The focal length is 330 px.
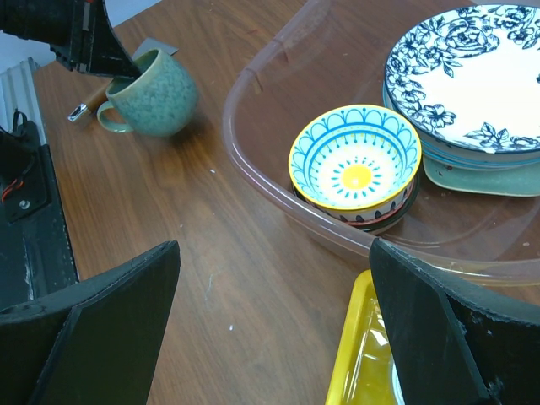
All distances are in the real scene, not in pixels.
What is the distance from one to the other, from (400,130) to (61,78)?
657mm

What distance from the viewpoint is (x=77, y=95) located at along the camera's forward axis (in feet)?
1.996

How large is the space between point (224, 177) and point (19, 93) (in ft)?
1.655

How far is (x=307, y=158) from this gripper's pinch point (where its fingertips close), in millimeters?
213

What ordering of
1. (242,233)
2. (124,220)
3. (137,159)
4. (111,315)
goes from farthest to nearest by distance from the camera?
(137,159) > (124,220) > (242,233) > (111,315)

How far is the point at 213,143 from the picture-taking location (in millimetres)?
490

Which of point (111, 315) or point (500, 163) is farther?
point (500, 163)

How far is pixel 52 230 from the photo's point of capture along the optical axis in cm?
48.0

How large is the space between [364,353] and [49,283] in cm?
41.2

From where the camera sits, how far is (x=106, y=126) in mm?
465

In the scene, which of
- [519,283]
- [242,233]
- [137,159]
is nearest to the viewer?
[519,283]

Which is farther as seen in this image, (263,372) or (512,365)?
(263,372)

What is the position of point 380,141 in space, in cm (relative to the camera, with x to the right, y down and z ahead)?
(10.8, -6.9, 34.4)

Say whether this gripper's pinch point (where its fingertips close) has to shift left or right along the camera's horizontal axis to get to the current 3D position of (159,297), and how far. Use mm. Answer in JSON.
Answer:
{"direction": "left", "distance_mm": 42}

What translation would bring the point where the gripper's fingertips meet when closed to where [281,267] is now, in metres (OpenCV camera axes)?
(0.007, 0.051, 0.240)

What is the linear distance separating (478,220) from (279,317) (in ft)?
0.801

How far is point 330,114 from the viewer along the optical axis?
344 millimetres

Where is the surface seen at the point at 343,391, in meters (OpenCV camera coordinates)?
(0.055, 0.151, 0.272)

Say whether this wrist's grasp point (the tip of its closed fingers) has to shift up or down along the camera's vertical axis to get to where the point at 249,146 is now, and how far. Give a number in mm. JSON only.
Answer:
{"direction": "up", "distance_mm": 73}

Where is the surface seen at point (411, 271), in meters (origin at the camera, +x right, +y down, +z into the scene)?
(0.042, 0.020, 0.104)

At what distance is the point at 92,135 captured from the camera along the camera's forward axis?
21.76 inches

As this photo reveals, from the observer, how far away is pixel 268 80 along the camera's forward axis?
1.060ft

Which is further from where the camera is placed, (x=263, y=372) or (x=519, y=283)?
(x=263, y=372)

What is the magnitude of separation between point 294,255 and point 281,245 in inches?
0.80

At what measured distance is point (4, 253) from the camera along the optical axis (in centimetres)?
47.8

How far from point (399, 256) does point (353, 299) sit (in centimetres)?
19.5

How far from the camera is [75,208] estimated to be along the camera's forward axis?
493 millimetres
